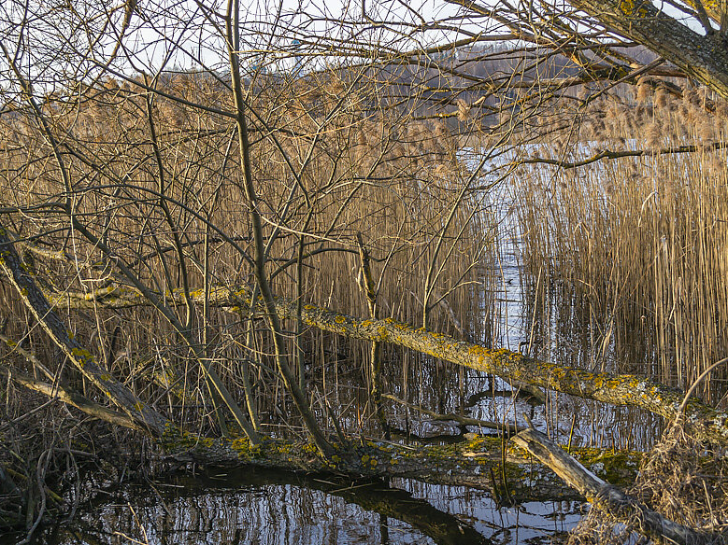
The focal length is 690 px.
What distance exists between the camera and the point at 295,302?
3.26 meters

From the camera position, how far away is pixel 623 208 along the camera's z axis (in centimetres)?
525

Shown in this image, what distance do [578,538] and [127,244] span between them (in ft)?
6.55

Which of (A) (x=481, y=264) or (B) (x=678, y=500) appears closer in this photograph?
(B) (x=678, y=500)

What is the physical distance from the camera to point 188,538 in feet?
8.70

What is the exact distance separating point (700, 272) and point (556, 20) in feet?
6.38

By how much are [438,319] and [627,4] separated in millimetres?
2741

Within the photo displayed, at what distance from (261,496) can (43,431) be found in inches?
39.3

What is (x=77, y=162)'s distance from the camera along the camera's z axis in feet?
11.3

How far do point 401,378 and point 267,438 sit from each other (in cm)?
166

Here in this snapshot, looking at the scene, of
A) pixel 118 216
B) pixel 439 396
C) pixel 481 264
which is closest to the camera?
pixel 118 216

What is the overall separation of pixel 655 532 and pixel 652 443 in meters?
1.86

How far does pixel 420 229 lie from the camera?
4.41 metres

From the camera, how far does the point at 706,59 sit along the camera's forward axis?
2699 mm

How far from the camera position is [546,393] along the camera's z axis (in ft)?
10.6

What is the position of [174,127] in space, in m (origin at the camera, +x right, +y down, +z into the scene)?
(-0.88, -0.67, 3.28)

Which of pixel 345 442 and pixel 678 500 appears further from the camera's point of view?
pixel 345 442

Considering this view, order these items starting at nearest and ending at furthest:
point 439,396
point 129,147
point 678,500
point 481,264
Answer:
point 678,500, point 129,147, point 439,396, point 481,264

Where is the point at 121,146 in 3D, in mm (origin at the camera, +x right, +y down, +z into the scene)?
(-1096, -570, 3188)

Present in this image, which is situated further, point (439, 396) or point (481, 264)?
point (481, 264)

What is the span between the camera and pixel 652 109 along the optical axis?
15.6 feet

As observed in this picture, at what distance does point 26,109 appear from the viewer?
2.51 m

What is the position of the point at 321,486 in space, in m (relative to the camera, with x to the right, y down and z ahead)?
(-0.19, 0.96, 3.09)
